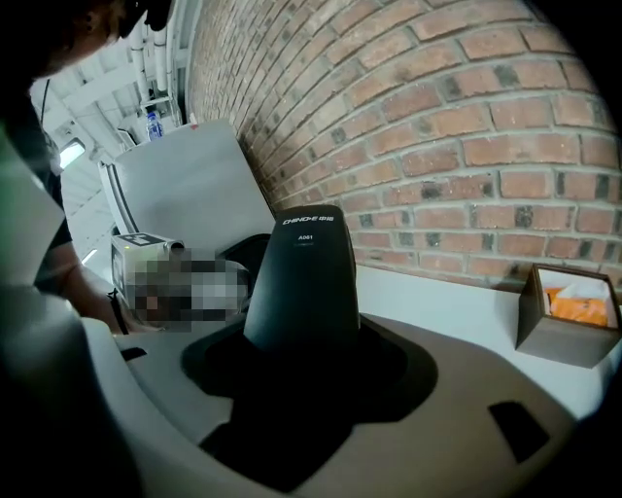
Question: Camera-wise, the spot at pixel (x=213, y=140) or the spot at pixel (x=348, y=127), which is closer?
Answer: the spot at pixel (x=348, y=127)

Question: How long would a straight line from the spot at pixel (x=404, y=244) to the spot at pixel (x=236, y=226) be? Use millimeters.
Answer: 581 millimetres

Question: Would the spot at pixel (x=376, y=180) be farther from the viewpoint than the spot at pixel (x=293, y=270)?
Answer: yes

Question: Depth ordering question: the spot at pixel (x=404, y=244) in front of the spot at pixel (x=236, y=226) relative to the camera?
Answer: yes

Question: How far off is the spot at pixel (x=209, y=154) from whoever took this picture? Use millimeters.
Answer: 457 millimetres

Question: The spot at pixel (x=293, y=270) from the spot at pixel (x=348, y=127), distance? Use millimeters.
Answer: 356 millimetres

